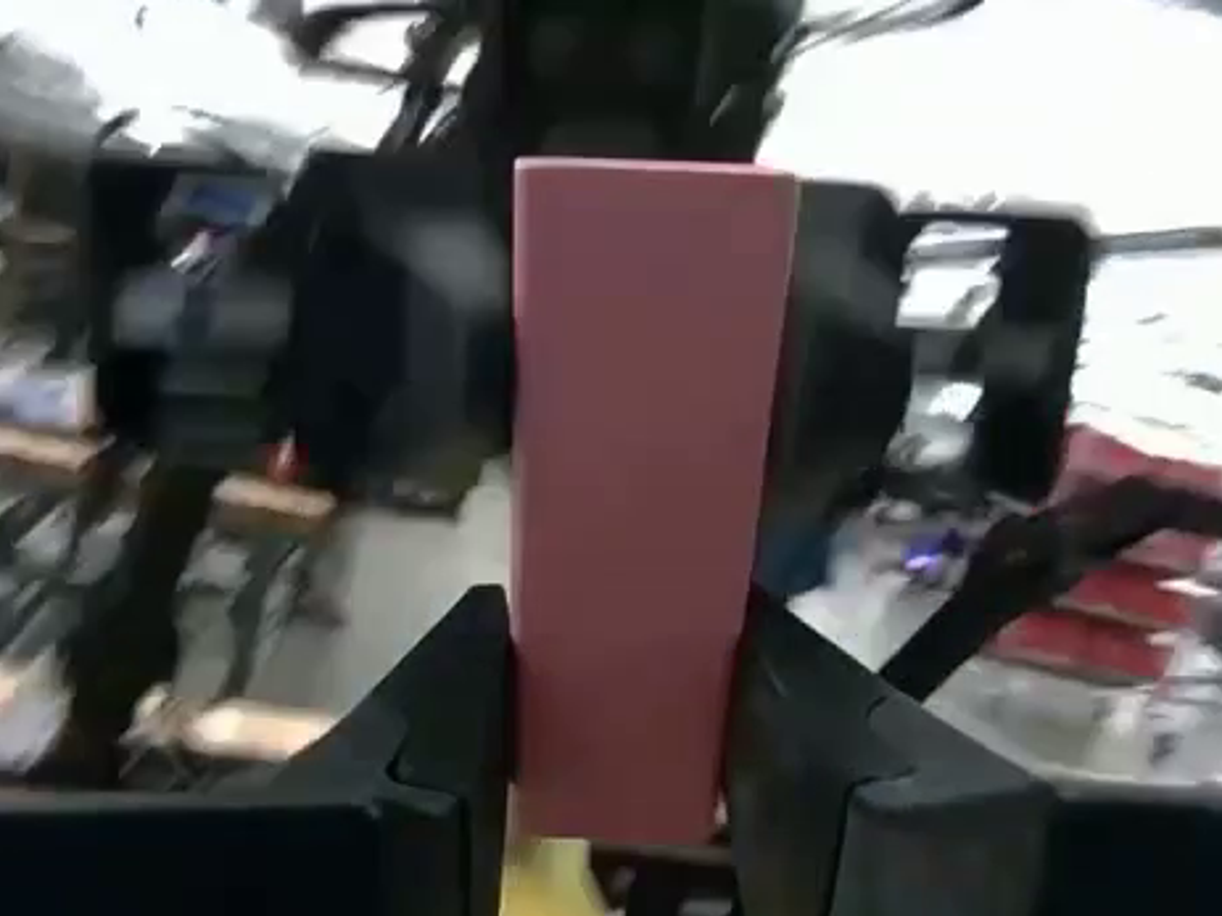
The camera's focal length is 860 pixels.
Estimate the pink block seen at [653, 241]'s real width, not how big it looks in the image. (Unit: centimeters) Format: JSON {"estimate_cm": 2.2}
